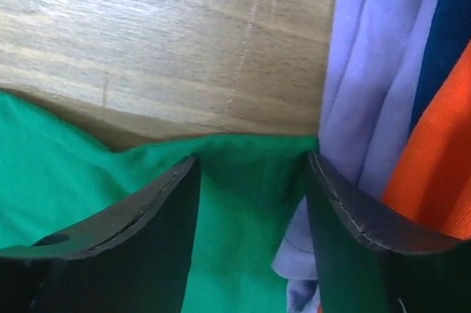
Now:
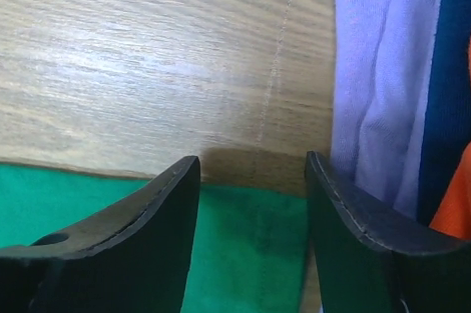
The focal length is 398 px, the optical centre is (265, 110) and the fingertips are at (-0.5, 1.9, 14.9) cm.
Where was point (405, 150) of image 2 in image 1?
[409, 32]
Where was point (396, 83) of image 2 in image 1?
out of view
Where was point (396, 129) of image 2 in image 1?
[403, 6]
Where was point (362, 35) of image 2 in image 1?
out of view
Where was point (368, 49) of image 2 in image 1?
out of view
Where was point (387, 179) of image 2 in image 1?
[385, 60]
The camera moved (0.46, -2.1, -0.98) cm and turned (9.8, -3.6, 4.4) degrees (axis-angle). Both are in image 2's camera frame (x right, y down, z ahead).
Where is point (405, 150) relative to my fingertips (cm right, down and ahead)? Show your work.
Same point in image 1: (409, 32)
Lens distortion: small
With the camera's turn undone = (409, 32) rotated by (-9.8, 3.6, -4.4) degrees = (431, 88)
Parallax in y = 88 − 150 = -62 px
Pixels from centre = 88 − 110 = -22 px
Depth = (focal length × move down − pixels from centre × move ahead) ÷ parallax = (398 × (-2.1) − (-22) × (-0.98)) ÷ (-62) = (-835.8 − 21.56) ÷ (-62) = -857.36 ÷ (-62) = 13.8 cm
Right of the camera = (x − centre x) × depth ÷ focal length = (405 − 265) × 13.8 ÷ 398 = 4.9 cm
Down from the camera = (y − centre y) × depth ÷ focal length = (150 − 110) × 13.8 ÷ 398 = 1.4 cm
Offset = (right, down, depth) − fingertips = (4.9, 1.4, 13.8) − (-0.5, 1.9, 14.9) = (5.4, -0.5, -1.1) cm
Would closing now pinch that exact spot? no
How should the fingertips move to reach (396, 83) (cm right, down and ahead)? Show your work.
Same point in image 1: out of view, so can't triangulate
Estimated depth ≈ 13.0 cm
Right of the camera = (x − centre x) × depth ÷ focal length = (396 − 265) × 13.0 ÷ 398 = 4.3 cm
Down from the camera = (y − centre y) × depth ÷ focal length = (83 − 110) × 13.0 ÷ 398 = -0.9 cm
Offset = (right, down, depth) − fingertips = (4.3, -0.9, 13.0) − (-0.5, 1.9, 14.9) = (4.8, -2.8, -1.9) cm
Would closing now pinch that exact spot? no
